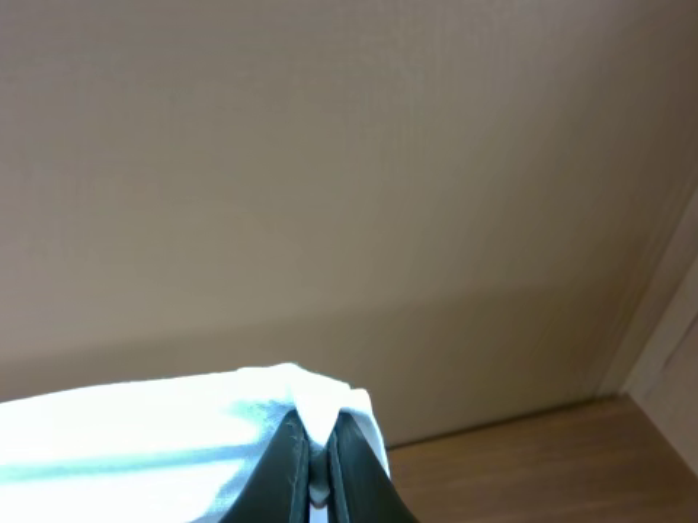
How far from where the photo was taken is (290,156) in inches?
13.12

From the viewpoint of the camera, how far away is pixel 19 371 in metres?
0.418

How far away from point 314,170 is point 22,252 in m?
0.224

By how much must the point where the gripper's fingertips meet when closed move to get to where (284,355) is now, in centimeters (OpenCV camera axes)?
(-6.2, 6.2, 38.6)

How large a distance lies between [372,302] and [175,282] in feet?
0.599

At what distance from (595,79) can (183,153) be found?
0.301 meters

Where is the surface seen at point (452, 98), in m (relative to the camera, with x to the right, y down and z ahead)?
(0.073, -0.115, 0.335)

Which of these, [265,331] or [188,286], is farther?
[265,331]

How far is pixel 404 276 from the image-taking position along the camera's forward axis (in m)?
0.442

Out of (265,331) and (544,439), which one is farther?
(544,439)

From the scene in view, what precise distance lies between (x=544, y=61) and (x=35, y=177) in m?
0.356

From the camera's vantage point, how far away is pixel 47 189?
0.308 m

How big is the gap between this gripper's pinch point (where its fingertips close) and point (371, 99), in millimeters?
269

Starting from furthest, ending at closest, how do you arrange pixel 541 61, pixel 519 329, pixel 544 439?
pixel 544 439 → pixel 519 329 → pixel 541 61

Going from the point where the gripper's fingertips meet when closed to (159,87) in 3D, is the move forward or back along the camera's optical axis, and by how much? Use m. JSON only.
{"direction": "forward", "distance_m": 0.187}

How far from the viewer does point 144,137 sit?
0.300 m

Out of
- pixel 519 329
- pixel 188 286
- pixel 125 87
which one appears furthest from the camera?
pixel 519 329

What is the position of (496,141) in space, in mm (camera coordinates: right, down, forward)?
(113, -92, 367)

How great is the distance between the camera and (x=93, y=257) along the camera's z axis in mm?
352

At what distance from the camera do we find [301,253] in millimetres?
396

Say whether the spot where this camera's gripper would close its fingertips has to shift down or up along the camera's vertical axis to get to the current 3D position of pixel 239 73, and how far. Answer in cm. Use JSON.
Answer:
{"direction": "up", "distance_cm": 15.1}

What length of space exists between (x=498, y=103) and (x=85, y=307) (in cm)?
36.5

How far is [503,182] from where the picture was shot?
394 millimetres

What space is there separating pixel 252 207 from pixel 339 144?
0.080 metres

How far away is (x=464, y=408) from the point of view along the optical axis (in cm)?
61.7

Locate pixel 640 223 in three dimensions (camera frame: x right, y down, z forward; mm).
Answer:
(280, -37, 464)

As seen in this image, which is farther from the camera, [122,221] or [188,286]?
[188,286]
